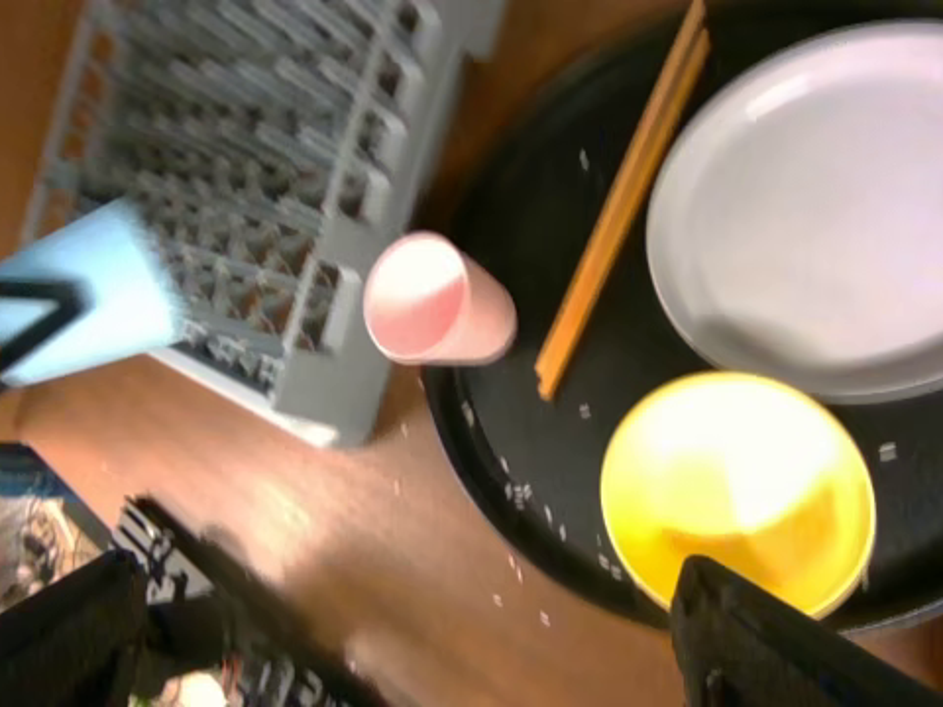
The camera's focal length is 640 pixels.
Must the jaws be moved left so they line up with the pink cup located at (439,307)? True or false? False
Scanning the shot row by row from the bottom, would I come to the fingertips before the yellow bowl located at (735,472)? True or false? True
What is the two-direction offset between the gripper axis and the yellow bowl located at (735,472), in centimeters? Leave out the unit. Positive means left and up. -17.8, -13.2
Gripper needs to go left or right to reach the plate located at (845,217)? right
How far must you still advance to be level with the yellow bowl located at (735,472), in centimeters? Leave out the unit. 21.6
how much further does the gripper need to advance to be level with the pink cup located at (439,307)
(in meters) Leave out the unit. 0.330
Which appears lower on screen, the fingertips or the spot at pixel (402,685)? The spot at pixel (402,685)
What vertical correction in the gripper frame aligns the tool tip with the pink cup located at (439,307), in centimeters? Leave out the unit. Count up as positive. -8.0
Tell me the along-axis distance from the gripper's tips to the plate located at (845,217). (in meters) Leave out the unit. 0.263
